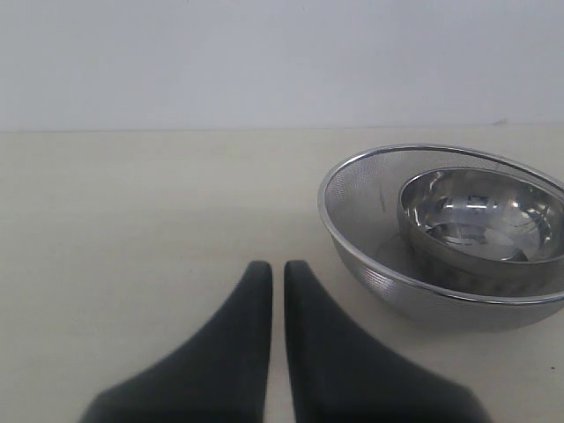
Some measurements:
i need the depth for the surface at column 456, row 133
(in millimetres) Roughly is fine. Don't use digits.
=> Six hundred fifty-two millimetres.
Camera-to-surface at column 262, row 88 range (millimetres)? Roughly is fine. Don't use digits.
=> Six hundred forty-one millimetres.
For this image, is the surface at column 63, row 361 less than 200 millimetres away from the camera? True or false?
=> False.
When you look at this photo, can you tell me which of the two, the surface at column 101, row 17 or the surface at column 533, row 374, is positioned farther away from the camera that took it?
=> The surface at column 101, row 17.
